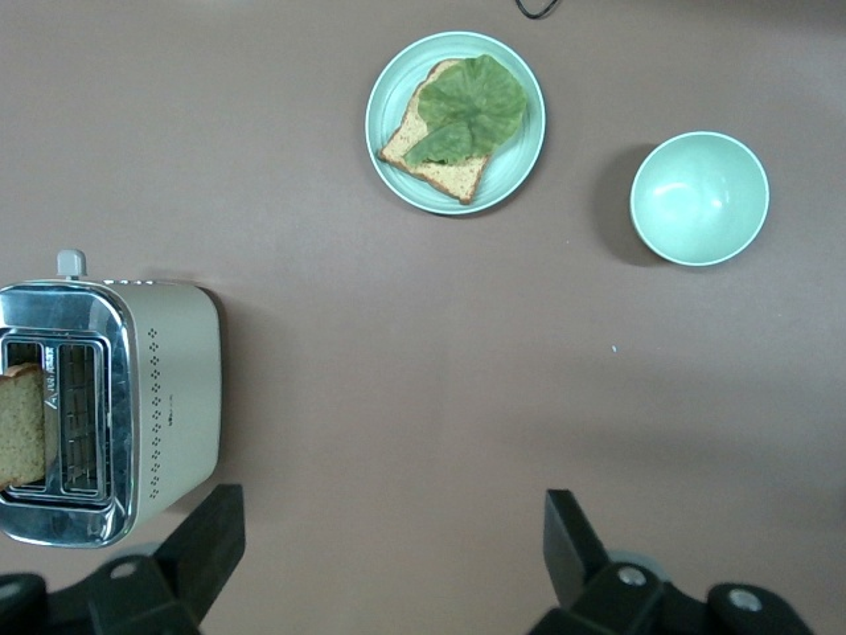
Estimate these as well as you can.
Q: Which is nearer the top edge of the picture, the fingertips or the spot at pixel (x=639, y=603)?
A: the fingertips
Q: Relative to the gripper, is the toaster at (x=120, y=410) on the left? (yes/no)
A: yes
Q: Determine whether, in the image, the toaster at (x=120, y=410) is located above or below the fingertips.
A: above
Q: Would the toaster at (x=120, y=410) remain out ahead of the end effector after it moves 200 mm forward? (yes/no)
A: yes
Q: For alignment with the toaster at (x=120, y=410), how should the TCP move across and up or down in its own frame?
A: 272 mm to the left; 45 mm down
